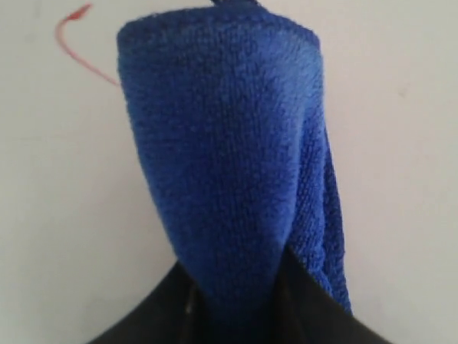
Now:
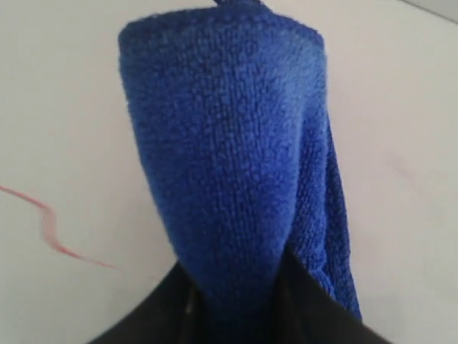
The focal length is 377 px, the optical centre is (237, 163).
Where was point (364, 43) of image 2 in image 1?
out of view
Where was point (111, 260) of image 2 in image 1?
hidden
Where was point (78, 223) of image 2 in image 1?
hidden
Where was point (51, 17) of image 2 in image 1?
out of view
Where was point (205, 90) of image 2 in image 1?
moved
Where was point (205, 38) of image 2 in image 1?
moved
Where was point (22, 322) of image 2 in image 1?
[103, 239]
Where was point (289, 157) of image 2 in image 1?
moved
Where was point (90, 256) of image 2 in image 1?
hidden
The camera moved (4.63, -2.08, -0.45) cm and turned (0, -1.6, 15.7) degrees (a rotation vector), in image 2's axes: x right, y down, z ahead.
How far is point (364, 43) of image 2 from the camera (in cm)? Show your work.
In image 1: out of view, so can't triangulate
Depth: about 15.2 cm
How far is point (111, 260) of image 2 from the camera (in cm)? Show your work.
In image 1: hidden, so can't triangulate
Depth: about 14.7 cm
